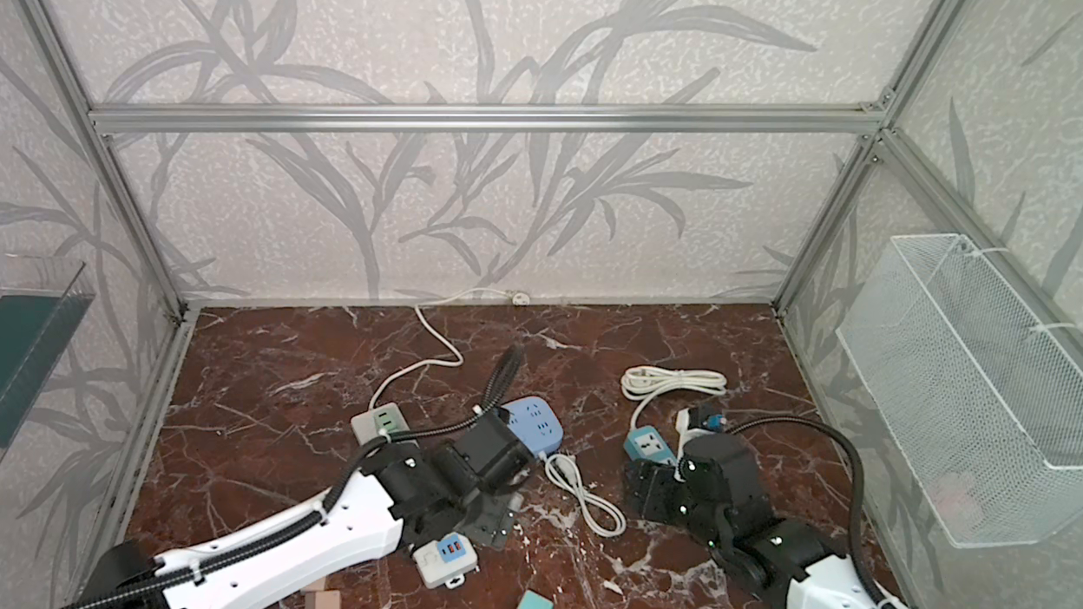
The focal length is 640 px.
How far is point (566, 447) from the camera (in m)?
1.042
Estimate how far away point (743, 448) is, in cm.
63.3
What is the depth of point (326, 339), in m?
1.201
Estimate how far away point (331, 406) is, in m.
1.099
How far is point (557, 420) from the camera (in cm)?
104.4
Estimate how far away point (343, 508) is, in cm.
51.2
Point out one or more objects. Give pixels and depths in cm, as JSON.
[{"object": "coiled white teal-strip cable", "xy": [641, 383], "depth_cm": 109.9}, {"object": "white power strip cable", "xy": [427, 365], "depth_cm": 115.0}]
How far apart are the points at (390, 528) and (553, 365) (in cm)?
69.4
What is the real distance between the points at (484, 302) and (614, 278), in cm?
26.1
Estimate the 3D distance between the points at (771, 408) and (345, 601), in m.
0.771
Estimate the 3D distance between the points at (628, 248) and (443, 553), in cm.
66.9
